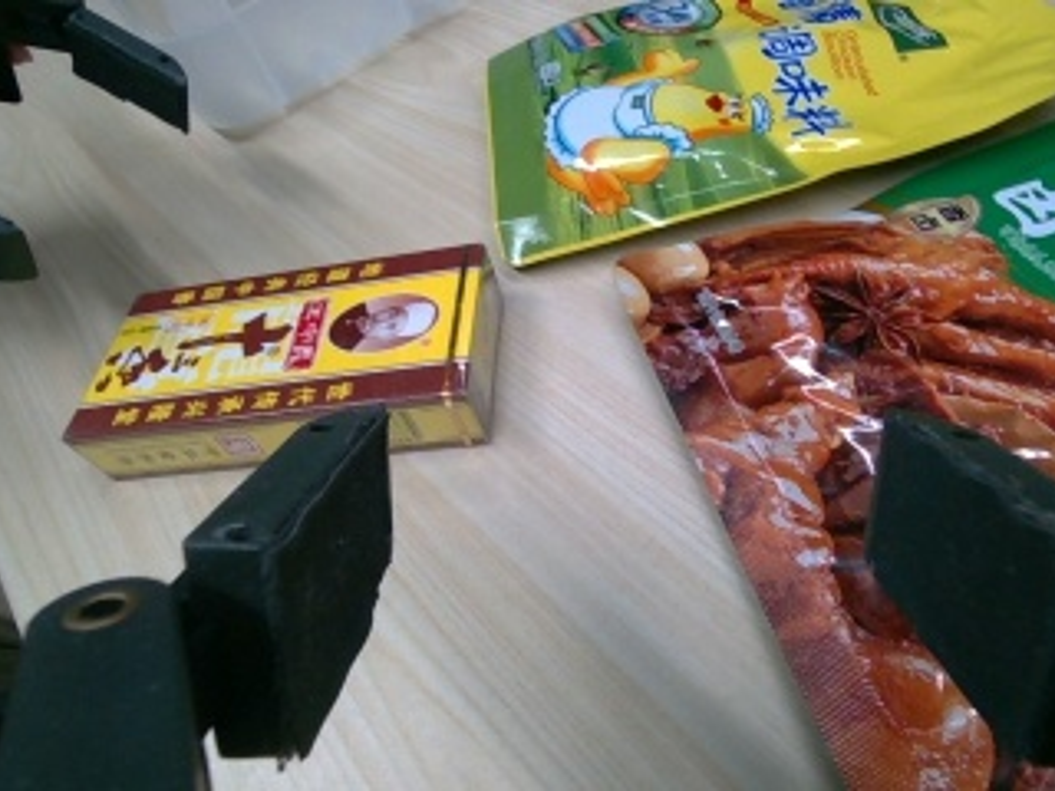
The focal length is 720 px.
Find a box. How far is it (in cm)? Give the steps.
Position in the image: (242, 354)
Edges: (95, 381), (495, 342)
Size in pixels = √((495 - 95)² + (381 - 342)²) = 402 px
True size ≈ 11.9 cm
Distance = focal length × true size / size in pixels = 720 × 11.9 / 402 = 21.3 cm
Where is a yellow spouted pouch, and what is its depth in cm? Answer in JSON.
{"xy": [680, 107], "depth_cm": 24.4}
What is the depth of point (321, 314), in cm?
21.0
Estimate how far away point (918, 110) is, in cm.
23.1
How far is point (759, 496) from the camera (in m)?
0.17
